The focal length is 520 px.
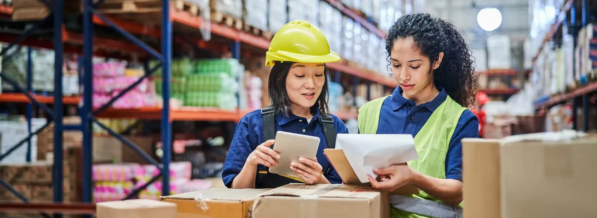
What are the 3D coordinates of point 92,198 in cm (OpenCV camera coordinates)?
(-194, 84, 496)

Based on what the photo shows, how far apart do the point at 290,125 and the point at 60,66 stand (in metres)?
3.34

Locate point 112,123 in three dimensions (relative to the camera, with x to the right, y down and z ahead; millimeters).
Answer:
(-2303, 175, 6508)

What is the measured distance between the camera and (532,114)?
37.5ft

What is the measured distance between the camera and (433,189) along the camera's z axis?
175 centimetres

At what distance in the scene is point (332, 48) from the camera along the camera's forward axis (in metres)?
7.71

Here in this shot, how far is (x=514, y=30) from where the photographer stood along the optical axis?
66.2ft

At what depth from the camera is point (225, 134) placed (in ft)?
23.3

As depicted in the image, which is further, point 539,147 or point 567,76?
point 567,76

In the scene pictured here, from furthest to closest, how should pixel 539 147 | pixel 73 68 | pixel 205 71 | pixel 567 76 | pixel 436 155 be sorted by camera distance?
pixel 73 68
pixel 567 76
pixel 205 71
pixel 436 155
pixel 539 147

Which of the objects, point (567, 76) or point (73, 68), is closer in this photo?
point (567, 76)

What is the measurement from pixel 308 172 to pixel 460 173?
538 millimetres

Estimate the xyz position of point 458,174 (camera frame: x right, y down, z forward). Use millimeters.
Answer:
(560, 229, 1839)

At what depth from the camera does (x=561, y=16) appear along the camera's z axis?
7.14 m

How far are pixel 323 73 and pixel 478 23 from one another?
1963cm

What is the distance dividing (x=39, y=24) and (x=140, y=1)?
1113mm

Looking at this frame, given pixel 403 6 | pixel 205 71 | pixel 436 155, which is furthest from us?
pixel 403 6

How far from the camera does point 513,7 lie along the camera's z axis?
2002 centimetres

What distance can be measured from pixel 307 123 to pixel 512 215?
1.07 metres

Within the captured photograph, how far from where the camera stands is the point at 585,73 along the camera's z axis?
529 centimetres

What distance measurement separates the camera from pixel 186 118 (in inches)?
190

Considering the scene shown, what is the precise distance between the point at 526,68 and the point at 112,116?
14.0 meters

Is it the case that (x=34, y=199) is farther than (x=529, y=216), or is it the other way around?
(x=34, y=199)
